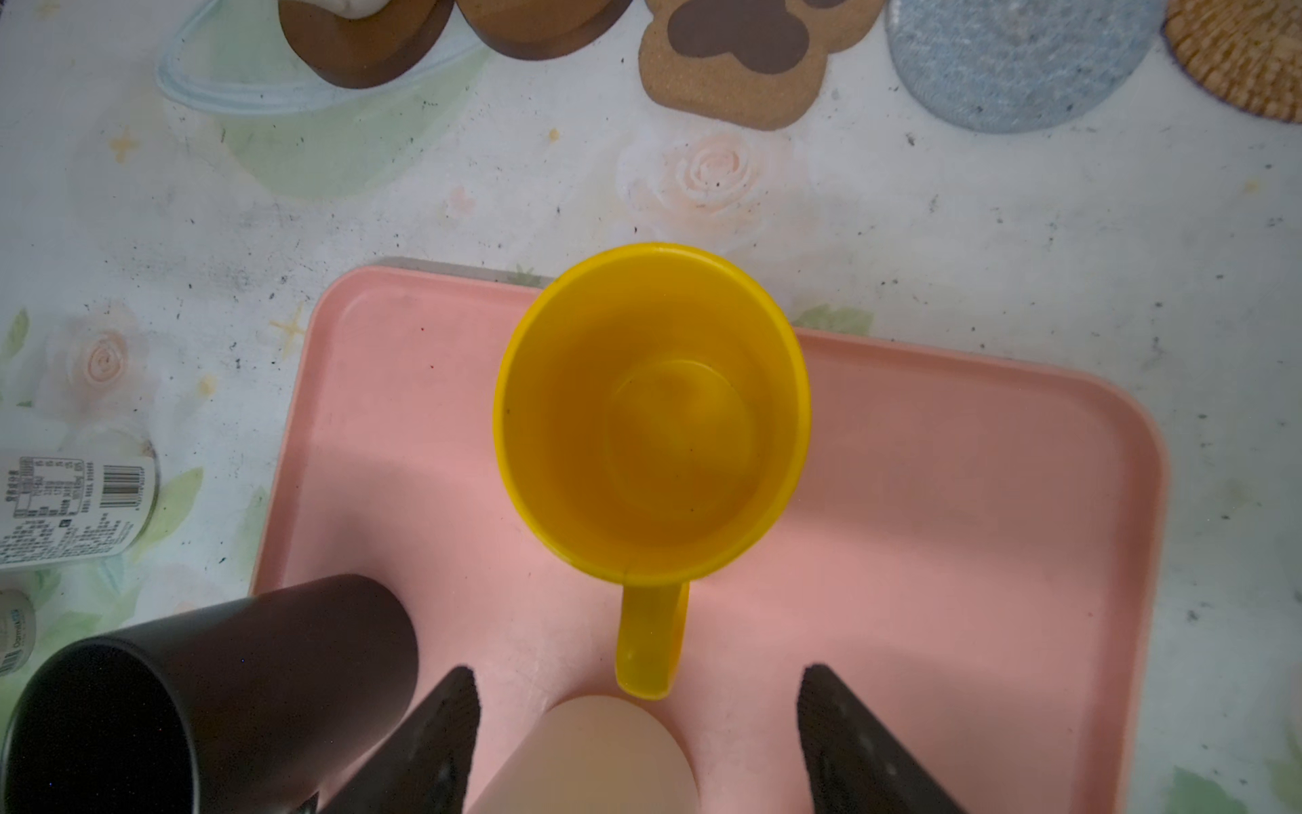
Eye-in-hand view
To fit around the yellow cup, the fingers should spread 7.7 cm.
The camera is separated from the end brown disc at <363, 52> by 25.4 cm.
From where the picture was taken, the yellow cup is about 21.1 cm away.
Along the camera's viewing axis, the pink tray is 18.6 cm out.
